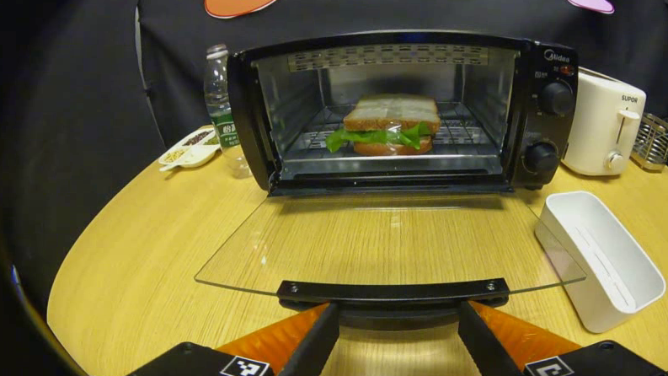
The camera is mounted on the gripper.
The 3D distance between the point at 176,153 and the point at 194,178 comes to 12.4 cm.
The depth of the point at 238,136 is 28.5 cm.
A string stretched from the point at 462,192 to the point at 319,322 would measure 23.3 cm.
From the viewpoint of this photo, the point at 176,153 is 50.4 cm away.
The range from the camera to the point at 462,192 is 27.9 cm.
The additional distance from the camera to the point at 194,178, beyond the point at 336,220, is 15.3 cm.
As the crow flies, the point at 238,136 to the point at 452,38 is 24.1 cm.
The z-distance from the camera to the point at 319,322 is 12.1 cm.
